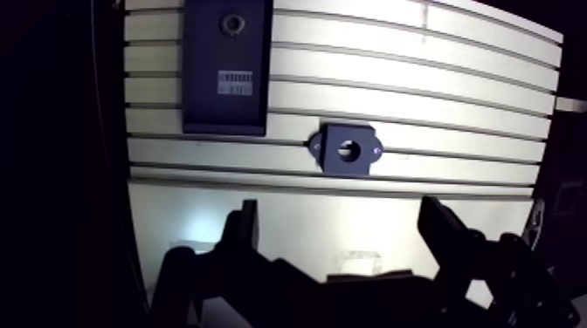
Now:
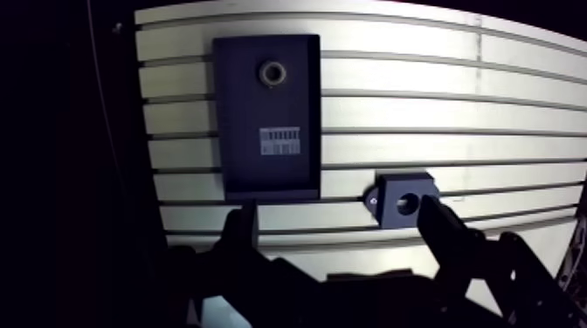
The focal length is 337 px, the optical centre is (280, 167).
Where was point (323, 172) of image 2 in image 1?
[270, 114]
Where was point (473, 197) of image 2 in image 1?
[419, 158]
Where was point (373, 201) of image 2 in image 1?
[317, 146]
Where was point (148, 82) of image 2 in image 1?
[131, 28]
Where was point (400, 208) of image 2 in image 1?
[343, 156]
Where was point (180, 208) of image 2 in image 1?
[145, 141]
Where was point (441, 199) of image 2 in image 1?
[386, 155]
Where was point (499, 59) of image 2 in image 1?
[445, 29]
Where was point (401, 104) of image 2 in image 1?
[346, 59]
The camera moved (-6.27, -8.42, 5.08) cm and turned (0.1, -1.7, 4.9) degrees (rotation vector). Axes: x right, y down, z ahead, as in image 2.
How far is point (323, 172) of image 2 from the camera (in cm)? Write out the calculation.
Same point in image 1: (270, 114)
Lens distortion: small
Without the rotation = (270, 114) rotated by (-0.1, 1.7, -4.9) degrees = (276, 115)
Shift in y = 115 - 172 = -57 px
Pixels from centre = 115 - 167 = -52 px
Depth = (focal length × move down - pixels from centre × move ahead) / shift = (337 × (-8.42) - (-52) × 5.08) / (-57) = (-2837.54 - (-264.16)) / (-57) = -2573.38 / (-57) = 45.1 cm
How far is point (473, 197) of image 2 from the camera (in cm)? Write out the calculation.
Same point in image 1: (419, 158)
Lens distortion: too large to triangulate
Estimated depth ≈ 47.4 cm
